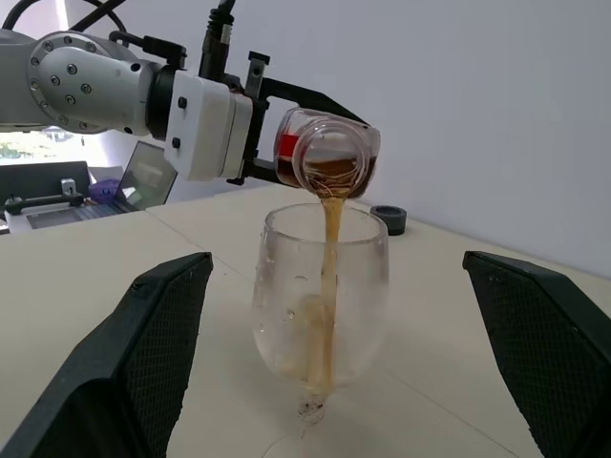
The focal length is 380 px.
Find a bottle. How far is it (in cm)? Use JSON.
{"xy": [326, 152], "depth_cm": 18.0}
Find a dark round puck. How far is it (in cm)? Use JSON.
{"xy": [393, 217], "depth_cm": 58.2}
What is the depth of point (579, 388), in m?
0.062
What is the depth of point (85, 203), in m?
0.949
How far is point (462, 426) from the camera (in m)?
0.267
